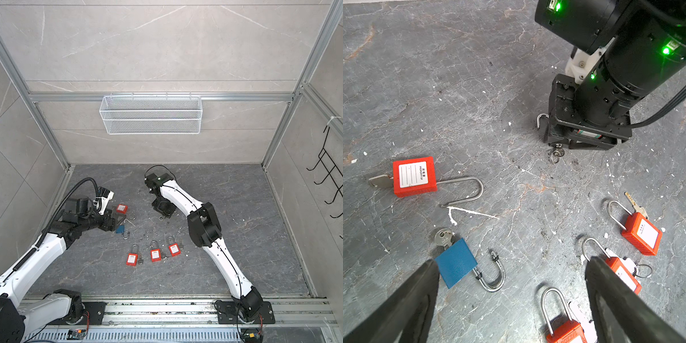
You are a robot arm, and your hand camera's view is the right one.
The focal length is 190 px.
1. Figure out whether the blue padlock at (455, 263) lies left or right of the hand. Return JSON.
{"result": "left"}
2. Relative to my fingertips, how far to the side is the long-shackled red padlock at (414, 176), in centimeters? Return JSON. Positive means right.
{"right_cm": -11.5}
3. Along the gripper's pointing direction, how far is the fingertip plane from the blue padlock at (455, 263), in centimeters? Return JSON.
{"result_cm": 8.4}
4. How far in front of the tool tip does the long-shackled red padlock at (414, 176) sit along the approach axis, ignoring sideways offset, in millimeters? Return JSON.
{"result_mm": 139}
